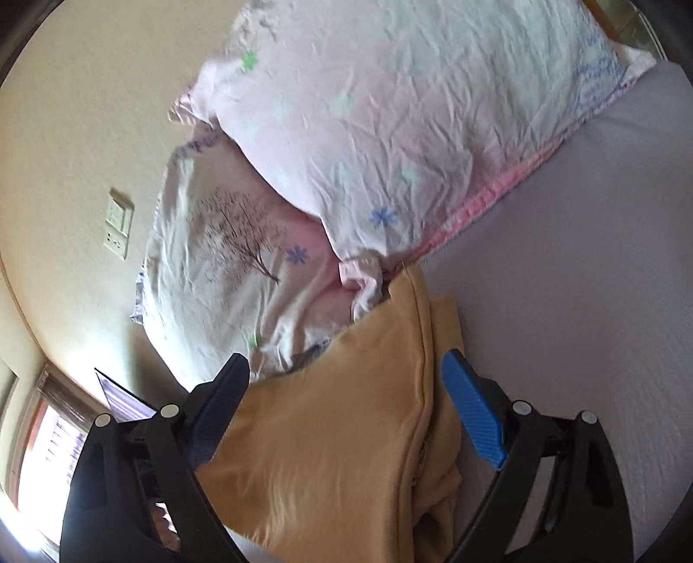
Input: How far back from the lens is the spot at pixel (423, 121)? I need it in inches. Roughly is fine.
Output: 7
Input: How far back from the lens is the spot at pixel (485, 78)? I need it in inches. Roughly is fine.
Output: 5
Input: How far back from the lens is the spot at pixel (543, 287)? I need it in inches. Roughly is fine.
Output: 5
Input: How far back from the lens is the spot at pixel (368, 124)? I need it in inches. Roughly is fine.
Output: 7
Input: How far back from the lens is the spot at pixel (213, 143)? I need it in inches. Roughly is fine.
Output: 11
